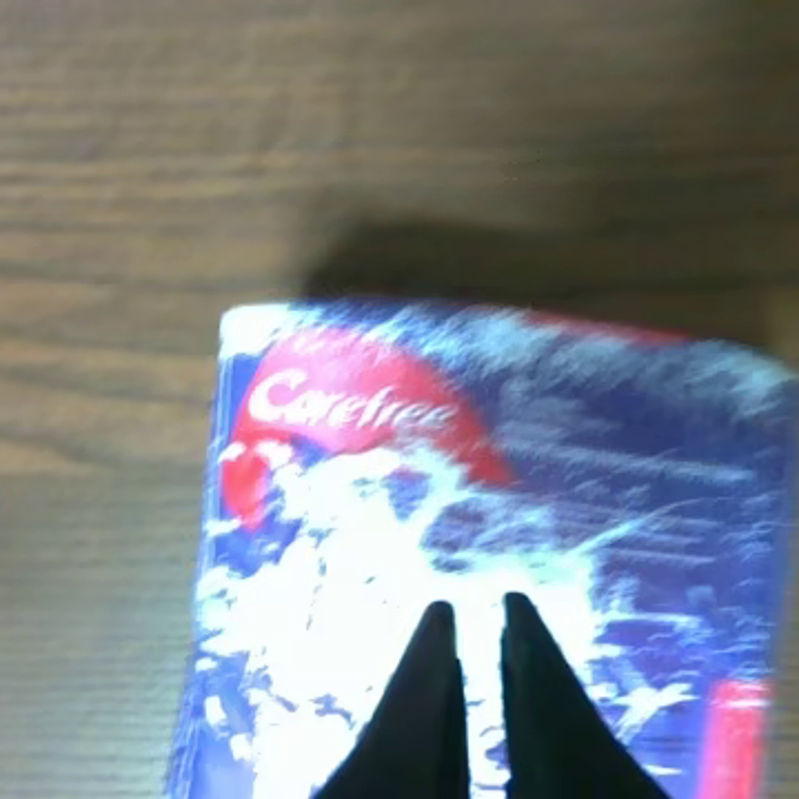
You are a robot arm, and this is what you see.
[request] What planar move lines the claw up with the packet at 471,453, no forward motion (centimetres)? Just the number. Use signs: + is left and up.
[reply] -0.2, 0.5
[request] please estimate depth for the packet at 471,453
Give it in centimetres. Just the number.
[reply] 13.6
